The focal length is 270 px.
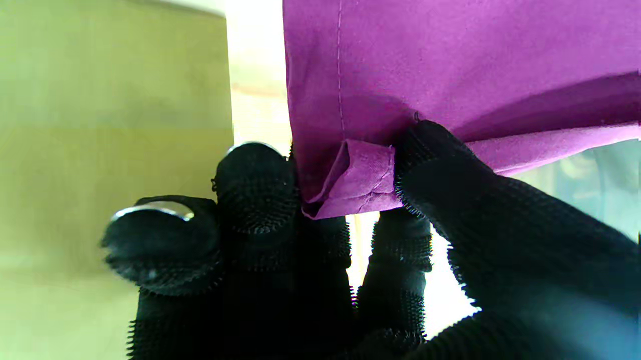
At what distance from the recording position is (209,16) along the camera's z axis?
12.6 centimetres

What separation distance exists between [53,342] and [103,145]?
0.070 metres

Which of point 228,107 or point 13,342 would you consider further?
point 228,107

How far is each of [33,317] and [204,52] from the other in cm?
11.8

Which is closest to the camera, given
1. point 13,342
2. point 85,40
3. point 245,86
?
point 13,342

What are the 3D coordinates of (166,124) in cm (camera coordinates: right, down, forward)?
(-6.4, -2.5, 11.7)

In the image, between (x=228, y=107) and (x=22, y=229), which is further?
(x=228, y=107)

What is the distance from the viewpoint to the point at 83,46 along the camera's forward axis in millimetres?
105

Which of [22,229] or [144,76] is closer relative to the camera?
[22,229]

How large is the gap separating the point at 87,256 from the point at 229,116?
7.8cm

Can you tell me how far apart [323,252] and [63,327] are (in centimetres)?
9.3

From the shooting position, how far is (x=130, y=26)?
11.2 centimetres

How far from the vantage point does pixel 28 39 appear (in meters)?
0.097

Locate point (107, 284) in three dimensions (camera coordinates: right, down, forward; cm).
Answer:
(-7.6, 3.7, 9.9)

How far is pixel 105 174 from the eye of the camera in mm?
104

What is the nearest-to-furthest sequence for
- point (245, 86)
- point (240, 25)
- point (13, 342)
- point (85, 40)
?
point (13, 342) → point (85, 40) → point (240, 25) → point (245, 86)

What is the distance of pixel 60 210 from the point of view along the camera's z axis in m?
0.096

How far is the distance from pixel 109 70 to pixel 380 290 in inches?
5.50

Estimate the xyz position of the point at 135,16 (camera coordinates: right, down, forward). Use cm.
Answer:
(-7.5, -6.9, 11.3)

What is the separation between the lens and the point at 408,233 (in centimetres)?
11.2

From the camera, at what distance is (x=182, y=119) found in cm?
12.0

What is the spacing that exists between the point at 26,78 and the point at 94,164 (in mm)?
37

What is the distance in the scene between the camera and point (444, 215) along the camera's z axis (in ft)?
0.234
